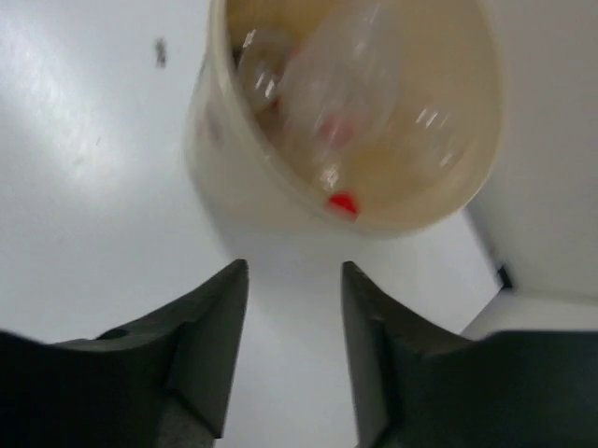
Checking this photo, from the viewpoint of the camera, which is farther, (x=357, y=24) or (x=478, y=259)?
(x=478, y=259)

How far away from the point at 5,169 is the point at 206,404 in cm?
38.3

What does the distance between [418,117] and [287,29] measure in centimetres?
15.5

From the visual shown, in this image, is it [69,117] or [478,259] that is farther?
[478,259]

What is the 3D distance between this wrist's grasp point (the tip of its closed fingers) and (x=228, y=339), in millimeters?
41

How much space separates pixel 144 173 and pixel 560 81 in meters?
0.496

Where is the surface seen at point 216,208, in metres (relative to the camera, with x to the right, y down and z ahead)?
(-0.108, -0.015, 0.434)

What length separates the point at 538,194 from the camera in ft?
1.727

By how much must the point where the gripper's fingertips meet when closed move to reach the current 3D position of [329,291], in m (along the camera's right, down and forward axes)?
(0.035, 0.074, 0.339)

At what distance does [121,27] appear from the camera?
0.404 metres

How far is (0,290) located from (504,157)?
635mm

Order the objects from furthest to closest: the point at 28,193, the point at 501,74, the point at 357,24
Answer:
1. the point at 28,193
2. the point at 357,24
3. the point at 501,74

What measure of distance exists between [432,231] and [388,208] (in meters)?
0.298

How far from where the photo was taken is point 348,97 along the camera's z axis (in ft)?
1.092

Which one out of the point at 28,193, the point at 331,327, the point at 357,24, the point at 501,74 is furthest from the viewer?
the point at 331,327

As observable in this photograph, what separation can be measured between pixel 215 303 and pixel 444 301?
539 millimetres

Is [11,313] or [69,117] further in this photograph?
[69,117]

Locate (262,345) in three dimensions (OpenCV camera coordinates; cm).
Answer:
(-5.5, 15.1, 44.4)

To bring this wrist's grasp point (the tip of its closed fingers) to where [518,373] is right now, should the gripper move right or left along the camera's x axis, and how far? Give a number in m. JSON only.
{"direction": "right", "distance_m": 0.024}

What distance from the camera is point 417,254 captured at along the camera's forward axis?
1.829 ft

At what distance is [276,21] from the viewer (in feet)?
1.129

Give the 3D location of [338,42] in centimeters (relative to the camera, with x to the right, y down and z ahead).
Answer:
(2.8, -16.2, 33.0)

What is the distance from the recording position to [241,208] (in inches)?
12.82

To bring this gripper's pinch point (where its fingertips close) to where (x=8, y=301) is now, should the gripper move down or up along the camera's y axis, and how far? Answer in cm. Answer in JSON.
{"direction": "down", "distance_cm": 5.7}

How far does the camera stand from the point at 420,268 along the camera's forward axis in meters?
0.557

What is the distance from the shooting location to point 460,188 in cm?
29.2

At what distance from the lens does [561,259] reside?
0.549 meters
